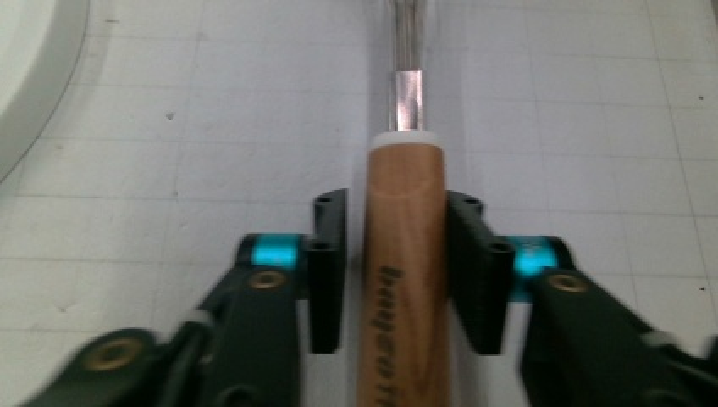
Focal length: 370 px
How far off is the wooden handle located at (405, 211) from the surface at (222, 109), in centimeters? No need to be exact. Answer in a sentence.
Taking depth into account, the surface at (222, 109) and the wooden handle located at (405, 211) are 8 cm apart.
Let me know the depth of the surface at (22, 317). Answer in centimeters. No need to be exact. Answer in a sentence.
The surface at (22, 317) lies at roughly 10 cm from the camera.
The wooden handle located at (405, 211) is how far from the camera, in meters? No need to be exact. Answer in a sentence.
In camera coordinates, the wooden handle located at (405, 211) has a depth of 0.08 m.
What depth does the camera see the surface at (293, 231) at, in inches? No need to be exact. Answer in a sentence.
From where the picture was taken, the surface at (293, 231) is about 4 in away.
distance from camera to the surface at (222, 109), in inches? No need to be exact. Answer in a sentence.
Looking through the camera, the surface at (222, 109) is about 5 in away.
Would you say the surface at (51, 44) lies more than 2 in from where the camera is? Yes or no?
yes
